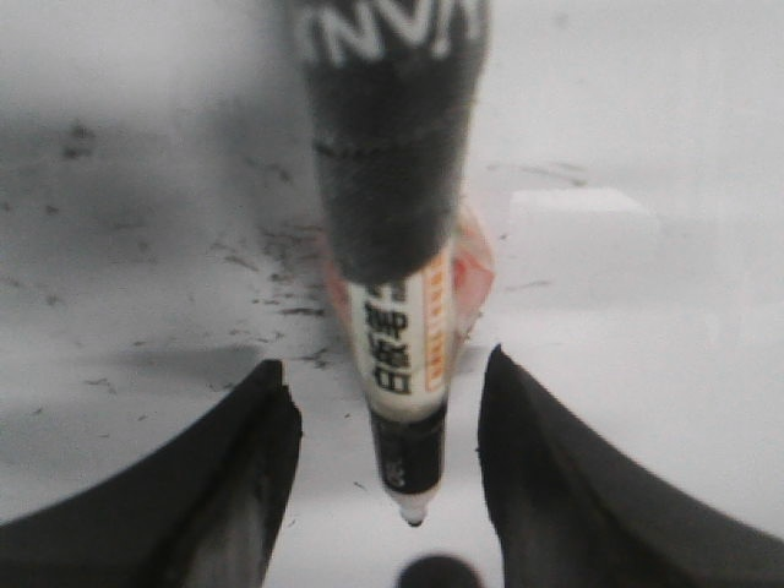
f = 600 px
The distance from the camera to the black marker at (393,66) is 56 mm.
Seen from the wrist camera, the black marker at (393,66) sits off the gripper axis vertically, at 70 mm up.
